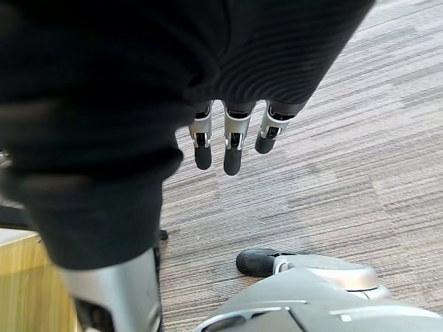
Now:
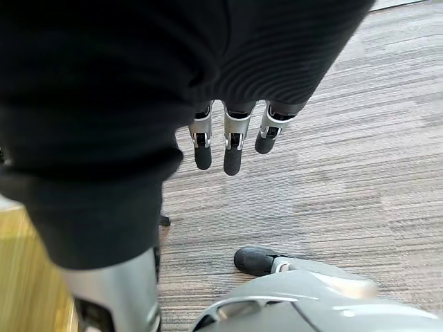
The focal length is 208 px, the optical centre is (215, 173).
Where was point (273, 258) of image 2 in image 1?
[274, 257]
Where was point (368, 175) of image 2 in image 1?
[357, 162]
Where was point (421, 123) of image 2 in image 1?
[401, 104]
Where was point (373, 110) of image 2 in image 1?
[353, 97]
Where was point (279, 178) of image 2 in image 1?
[270, 176]
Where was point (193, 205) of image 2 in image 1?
[189, 215]
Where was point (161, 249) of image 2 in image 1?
[162, 263]
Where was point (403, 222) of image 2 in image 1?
[398, 203]
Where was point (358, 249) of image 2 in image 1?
[357, 236]
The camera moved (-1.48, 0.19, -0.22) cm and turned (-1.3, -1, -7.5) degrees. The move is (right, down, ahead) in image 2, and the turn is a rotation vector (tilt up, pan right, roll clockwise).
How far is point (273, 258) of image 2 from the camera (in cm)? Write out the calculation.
Match in image 1: (274, 257)
Lens distortion: small
Corrected for the turn = (274, 257) rotated by (1.3, 1, 7.5) degrees = (266, 259)
Shift in x = 266 - 273 = -7 px, too small to triangulate
Depth ≈ 48.4 cm
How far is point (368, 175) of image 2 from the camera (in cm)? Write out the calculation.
Match in image 1: (357, 162)
Lens distortion: small
Corrected for the turn = (357, 162) rotated by (1.3, 1, 7.5) degrees = (363, 176)
Shift in x = 363 - 368 = -5 px, too small to triangulate
Depth ≈ 50.0 cm
